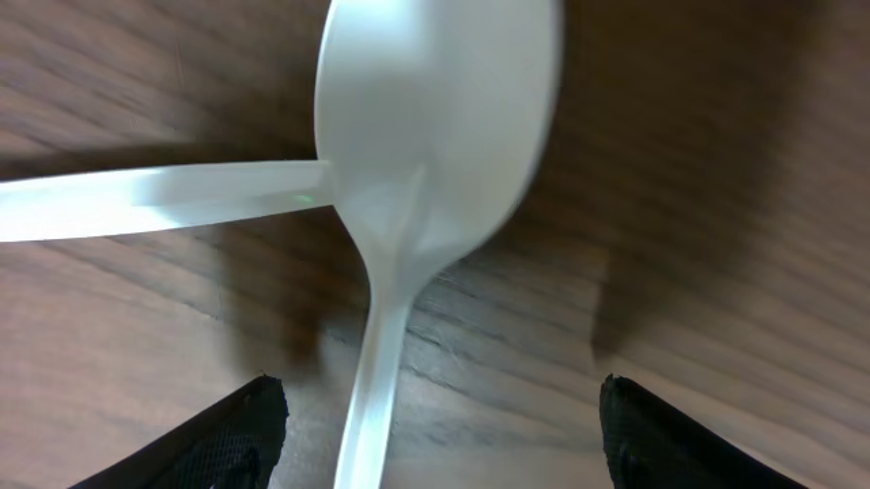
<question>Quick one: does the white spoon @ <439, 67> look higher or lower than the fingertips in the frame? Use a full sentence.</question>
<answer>The white spoon @ <439, 67> is higher in the frame.</answer>
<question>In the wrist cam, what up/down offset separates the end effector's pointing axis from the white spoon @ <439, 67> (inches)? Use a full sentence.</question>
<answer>The up/down offset of the white spoon @ <439, 67> from the tool axis, in the gripper frame, is 2.6 inches up.</answer>
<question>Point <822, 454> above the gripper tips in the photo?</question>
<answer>No.</answer>
